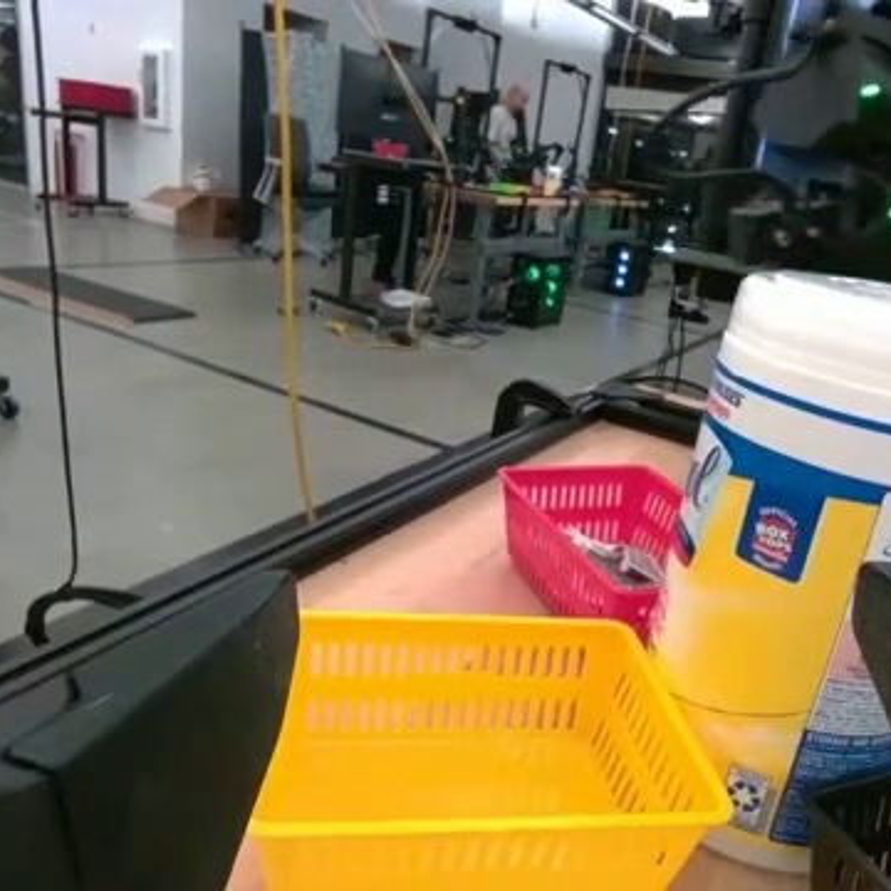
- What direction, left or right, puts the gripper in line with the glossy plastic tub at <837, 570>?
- Easy: right.
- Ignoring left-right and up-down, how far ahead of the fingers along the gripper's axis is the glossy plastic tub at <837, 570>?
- 150 mm.
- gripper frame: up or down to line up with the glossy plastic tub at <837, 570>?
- The gripper should go down.
